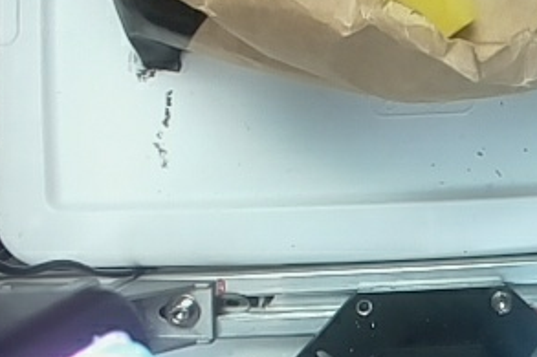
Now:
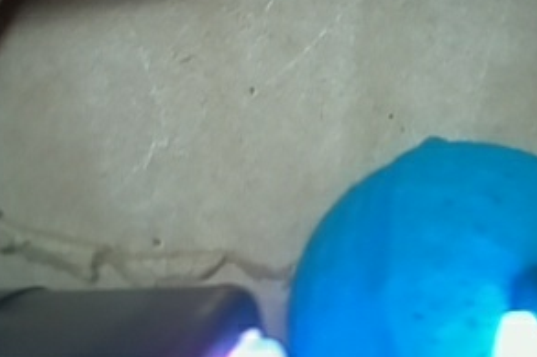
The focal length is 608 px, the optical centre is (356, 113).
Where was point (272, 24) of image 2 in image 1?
out of view
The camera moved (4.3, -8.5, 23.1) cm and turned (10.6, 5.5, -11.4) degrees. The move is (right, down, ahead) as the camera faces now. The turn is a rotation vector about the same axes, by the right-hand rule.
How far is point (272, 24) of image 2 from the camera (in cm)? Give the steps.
Match in image 1: out of view, so can't triangulate
Depth by eye ≈ 9.0 cm
